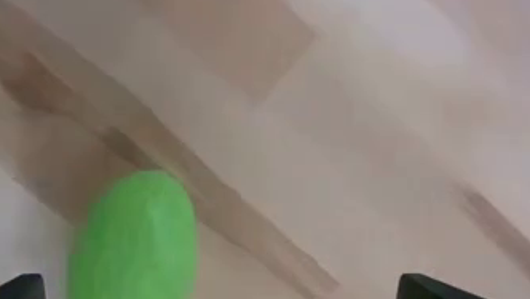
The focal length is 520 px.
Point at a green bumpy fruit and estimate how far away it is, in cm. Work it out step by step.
Location: (134, 250)
Edge pixels: (69, 275), (193, 275)
Size in the image = 193 - 69 = 124 px
Actual size ~ 4.6 cm
Depth = focal length * actual size / size in the image = 520 * 4.6 / 124 = 19.3 cm
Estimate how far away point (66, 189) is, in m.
0.221
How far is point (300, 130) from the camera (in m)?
0.231
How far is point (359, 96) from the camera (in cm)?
23.3
